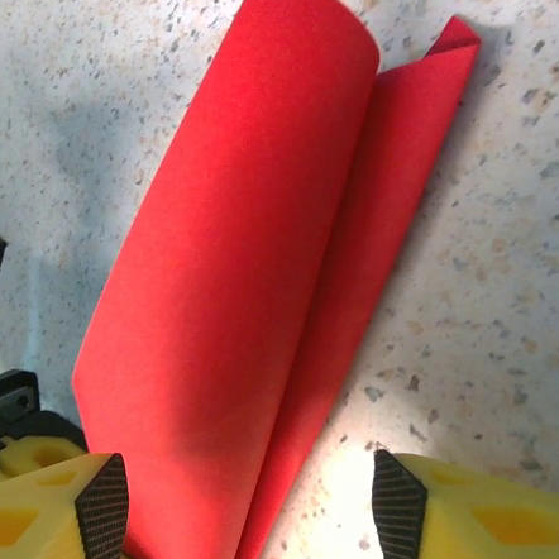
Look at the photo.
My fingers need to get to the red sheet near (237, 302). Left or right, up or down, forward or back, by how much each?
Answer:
Head 0.3 centimetres to the left, 3.1 centimetres up and 1.2 centimetres forward.
